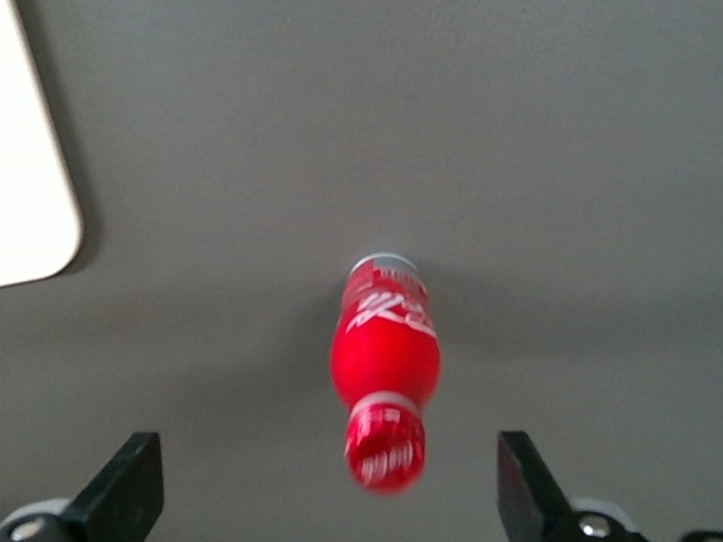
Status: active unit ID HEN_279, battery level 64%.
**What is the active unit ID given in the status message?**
The active unit ID is HEN_279.

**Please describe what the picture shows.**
A small red bottle with white lettering appears against a plain grey surface between two black gripper fingers, with part of a white object with a rounded corner at the upper left.

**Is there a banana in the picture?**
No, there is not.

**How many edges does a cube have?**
Twelve edges

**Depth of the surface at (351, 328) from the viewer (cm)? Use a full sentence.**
The distance from the camera to the surface at (351, 328) is 25.4 cm.

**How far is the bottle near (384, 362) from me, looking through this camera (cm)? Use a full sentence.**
Relative to the camera, the bottle near (384, 362) sits at a depth of 22.7 cm.

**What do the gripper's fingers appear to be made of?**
Black plastic or metal

